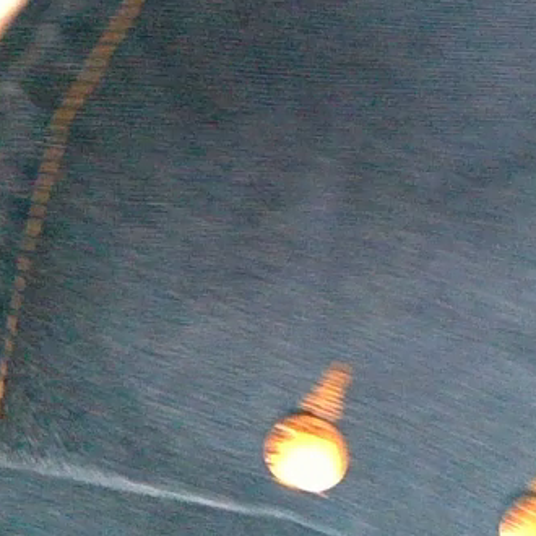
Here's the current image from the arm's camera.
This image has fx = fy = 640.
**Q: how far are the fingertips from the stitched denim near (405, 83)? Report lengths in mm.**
It's 95 millimeters.

